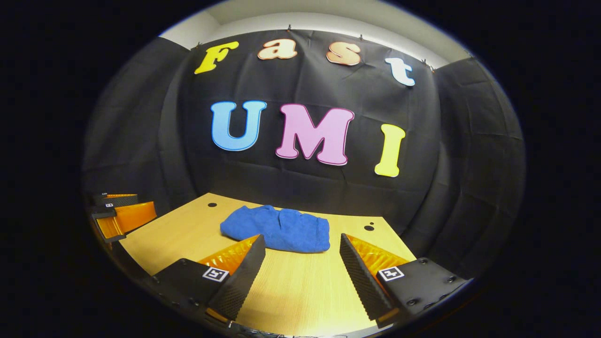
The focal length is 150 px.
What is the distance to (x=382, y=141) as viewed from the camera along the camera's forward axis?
2.281ft

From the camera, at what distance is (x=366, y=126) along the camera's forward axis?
26.88 inches

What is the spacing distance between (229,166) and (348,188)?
0.679m

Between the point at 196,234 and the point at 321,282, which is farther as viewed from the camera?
the point at 196,234

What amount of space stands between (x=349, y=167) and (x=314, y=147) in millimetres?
210

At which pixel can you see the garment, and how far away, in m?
(279, 229), 0.580 m

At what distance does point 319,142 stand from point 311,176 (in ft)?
0.655

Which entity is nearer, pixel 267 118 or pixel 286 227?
pixel 286 227

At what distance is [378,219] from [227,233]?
808 mm

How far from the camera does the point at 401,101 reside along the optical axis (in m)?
0.642

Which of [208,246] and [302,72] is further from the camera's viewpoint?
[302,72]

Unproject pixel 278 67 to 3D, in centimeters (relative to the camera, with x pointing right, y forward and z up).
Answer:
(-13.0, 63.2, 66.1)

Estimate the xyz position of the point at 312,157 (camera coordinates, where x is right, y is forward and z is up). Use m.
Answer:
(0.056, 0.740, 0.087)

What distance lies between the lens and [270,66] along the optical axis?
0.630 m

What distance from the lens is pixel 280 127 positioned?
717mm

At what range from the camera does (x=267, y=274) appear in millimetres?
334

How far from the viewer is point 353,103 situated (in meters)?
0.661

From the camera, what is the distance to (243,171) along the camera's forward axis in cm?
79.6
